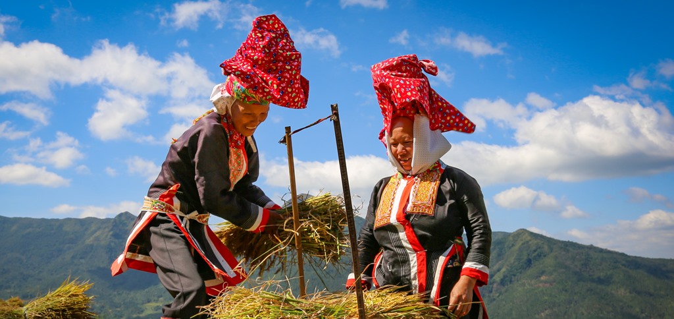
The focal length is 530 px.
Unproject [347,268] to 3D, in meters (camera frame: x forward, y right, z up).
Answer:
(3.63, 0.07, -0.74)

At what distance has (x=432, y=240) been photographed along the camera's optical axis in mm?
3033

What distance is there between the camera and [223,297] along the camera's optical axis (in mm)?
2590

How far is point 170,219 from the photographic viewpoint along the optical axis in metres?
3.38

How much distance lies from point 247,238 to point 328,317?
167 cm

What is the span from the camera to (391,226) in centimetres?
318

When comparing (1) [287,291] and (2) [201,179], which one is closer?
(1) [287,291]

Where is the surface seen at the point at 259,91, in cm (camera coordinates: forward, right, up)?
(344, -50, 44)

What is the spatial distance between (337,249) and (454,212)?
92 cm

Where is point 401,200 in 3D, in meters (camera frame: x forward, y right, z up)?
(3.20, 0.39, -0.25)

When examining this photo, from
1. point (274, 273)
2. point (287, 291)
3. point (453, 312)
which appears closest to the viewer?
point (287, 291)

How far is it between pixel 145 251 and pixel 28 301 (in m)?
3.63

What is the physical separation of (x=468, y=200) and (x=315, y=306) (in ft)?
3.83

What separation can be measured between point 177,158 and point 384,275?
1499 millimetres

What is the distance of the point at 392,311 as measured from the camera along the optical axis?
249 centimetres

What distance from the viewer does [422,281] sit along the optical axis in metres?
2.99

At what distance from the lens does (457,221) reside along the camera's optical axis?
3.06 metres

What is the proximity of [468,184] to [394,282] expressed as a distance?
0.72m

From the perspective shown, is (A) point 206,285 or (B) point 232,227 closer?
(A) point 206,285

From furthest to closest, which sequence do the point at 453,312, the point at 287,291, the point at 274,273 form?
the point at 274,273
the point at 453,312
the point at 287,291

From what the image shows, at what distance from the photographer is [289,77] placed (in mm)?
3520

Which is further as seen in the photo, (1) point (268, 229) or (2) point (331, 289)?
(1) point (268, 229)

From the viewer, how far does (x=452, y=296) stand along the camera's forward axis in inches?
114
